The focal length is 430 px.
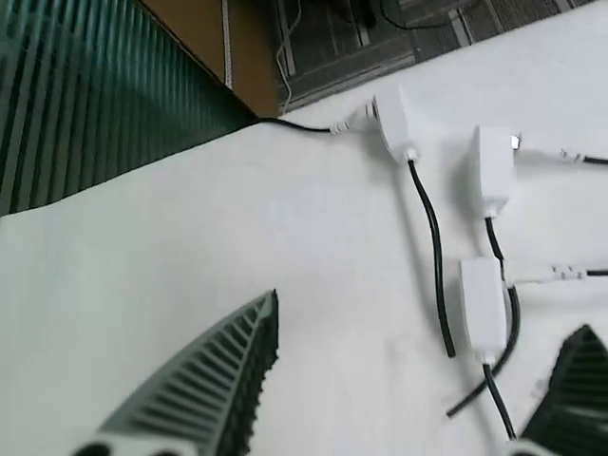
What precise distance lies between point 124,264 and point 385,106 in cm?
23.9

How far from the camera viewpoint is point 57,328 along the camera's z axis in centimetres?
36.7

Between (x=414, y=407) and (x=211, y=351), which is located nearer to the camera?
(x=211, y=351)

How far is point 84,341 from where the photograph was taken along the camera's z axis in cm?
35.4

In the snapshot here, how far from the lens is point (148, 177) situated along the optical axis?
1.218ft

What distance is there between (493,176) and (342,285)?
0.368 feet

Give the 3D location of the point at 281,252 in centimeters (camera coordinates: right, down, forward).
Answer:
(-0.9, 2.0, 30.5)

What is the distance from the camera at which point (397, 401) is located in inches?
9.86

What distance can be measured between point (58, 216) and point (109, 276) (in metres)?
0.09

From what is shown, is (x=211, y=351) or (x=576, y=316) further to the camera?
(x=576, y=316)

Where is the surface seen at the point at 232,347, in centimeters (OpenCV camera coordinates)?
(-1.5, 2.9, 10.2)

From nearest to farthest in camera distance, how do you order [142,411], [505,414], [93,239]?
[142,411]
[505,414]
[93,239]

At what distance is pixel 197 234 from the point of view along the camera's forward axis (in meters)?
0.34

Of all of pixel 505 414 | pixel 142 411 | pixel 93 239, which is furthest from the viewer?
pixel 93 239

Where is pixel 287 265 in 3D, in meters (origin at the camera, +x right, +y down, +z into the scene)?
(-0.005, 0.029, 0.300)

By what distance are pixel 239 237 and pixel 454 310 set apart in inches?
6.15

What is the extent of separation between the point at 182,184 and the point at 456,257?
218 millimetres

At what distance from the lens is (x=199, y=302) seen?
1.056ft

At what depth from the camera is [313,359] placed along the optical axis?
27.7 cm

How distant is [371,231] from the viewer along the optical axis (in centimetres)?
28.6

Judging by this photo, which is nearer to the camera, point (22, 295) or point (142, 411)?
point (142, 411)

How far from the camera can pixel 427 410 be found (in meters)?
0.24

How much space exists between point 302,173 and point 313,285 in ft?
0.27
